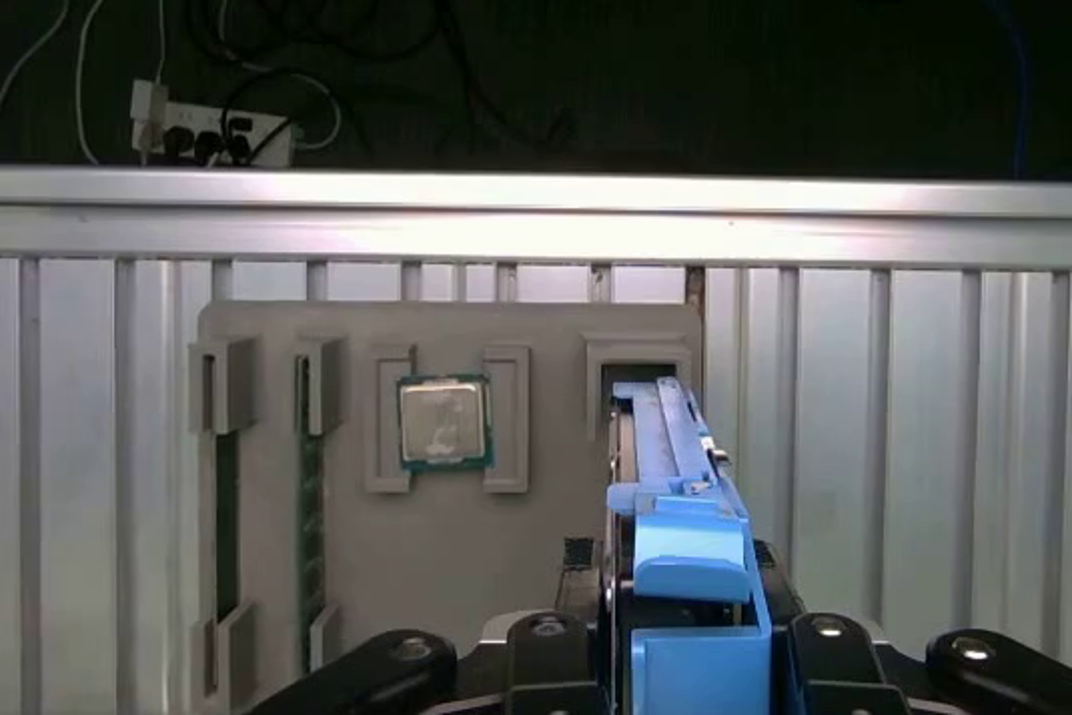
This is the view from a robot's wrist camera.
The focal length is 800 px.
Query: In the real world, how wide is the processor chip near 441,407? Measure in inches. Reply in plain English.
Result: The real width of the processor chip near 441,407 is roughly 1.4 in.
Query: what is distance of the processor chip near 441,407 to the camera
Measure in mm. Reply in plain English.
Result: The processor chip near 441,407 sits 315 mm from the camera.
